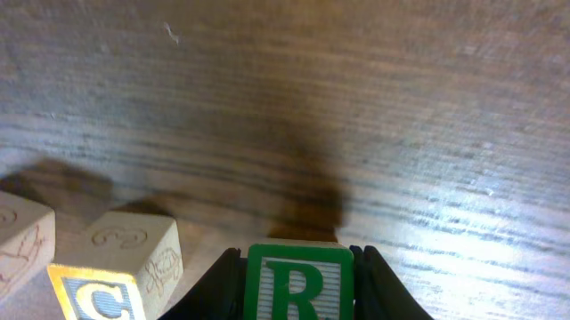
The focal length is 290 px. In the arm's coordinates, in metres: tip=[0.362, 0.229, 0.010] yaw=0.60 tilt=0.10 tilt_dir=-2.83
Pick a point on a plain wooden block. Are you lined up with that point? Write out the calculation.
Plain wooden block: at (27, 217)
Where the gripper would land: (281, 265)
Gap right in the picture ≈ -0.101 m
Gap up in the picture ≈ 0.003 m
Picture right, in the arm's axes = (cos(yaw), sin(yaw)) = (cos(0.60), sin(0.60)) = (0.825, 0.565)
Picture up, in the arm's axes = (-sin(yaw), cos(yaw)) = (-0.565, 0.825)
Move = gap right × picture right + gap up × picture up = -0.101 × (0.825, 0.565) + 0.003 × (-0.565, 0.825) = (-0.085, -0.055) m
Target = tip + move = (0.362, 0.229) + (-0.085, -0.055) = (0.277, 0.174) m
Distance to move = √((-0.085)² + (-0.055)²) = 0.101 m
Lined up (within 0.02 m)? 0.101 ≥ 0.02, so no
